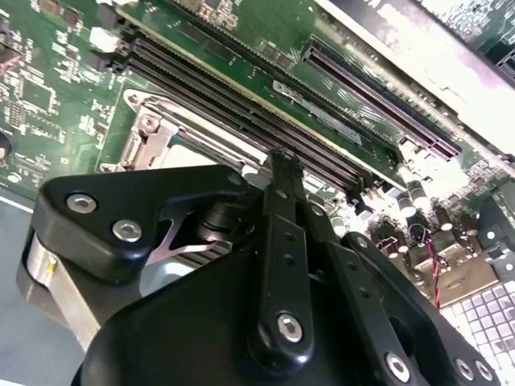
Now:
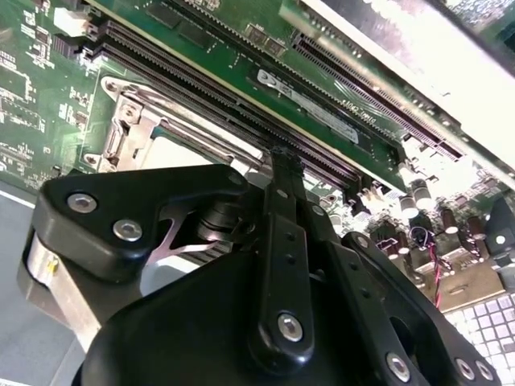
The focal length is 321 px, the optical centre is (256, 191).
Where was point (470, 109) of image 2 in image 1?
[464, 101]
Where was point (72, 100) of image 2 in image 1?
[93, 112]
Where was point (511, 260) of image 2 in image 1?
[502, 252]
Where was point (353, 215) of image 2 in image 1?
[357, 214]
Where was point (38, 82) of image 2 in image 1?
[63, 95]
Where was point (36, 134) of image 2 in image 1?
[55, 145]
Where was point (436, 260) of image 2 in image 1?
[434, 257]
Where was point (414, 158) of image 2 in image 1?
[410, 160]
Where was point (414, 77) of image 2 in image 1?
[420, 75]
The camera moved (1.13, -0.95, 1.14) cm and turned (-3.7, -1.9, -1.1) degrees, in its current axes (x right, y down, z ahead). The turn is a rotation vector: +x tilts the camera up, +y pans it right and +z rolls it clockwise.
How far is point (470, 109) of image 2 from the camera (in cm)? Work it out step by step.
Match in image 1: (464, 101)
Lens distortion: small
Corrected for the turn = (464, 101) rotated by (3.7, 1.9, 1.1) degrees = (486, 80)
Parallax in y = 80 - 109 = -29 px
Pixels from centre = 80 - 191 = -111 px
Depth = (focal length * move down - pixels from centre * move ahead) / parallax = (321 * (-0.95) - (-111) * 1.14) / (-29) = (-304.95 - (-126.54)) / (-29) = -178.41 / (-29) = 6.2 cm
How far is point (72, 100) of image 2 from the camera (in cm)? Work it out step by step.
Match in image 1: (93, 112)
Lens distortion: small
Corrected for the turn = (93, 112) rotated by (3.7, 1.9, 1.1) degrees = (105, 88)
Parallax in x = 105 - 72 = 33 px
Pixels from centre = 105 - 256 = -151 px
Depth = (focal length * move right - pixels from centre * move ahead) / parallax = (321 * 1.13 - (-151) * 1.14) / 33 = (362.73 - (-172.14)) / 33 = 534.87 / 33 = 16.2 cm
